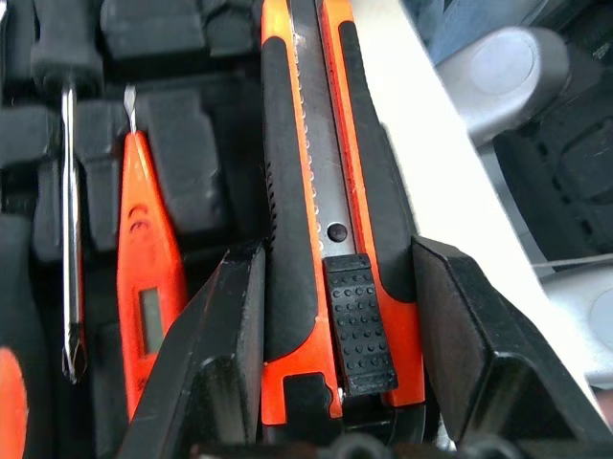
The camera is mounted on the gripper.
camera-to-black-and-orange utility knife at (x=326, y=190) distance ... 11 centimeters.
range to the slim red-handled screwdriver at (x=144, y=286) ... 10 centimeters.
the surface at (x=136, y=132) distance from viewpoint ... 12 centimeters.
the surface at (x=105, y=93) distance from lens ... 14 centimeters.
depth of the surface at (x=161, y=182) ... 11 centimeters.
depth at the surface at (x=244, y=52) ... 14 centimeters.
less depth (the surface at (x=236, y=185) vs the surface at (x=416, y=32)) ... The surface at (x=236, y=185).
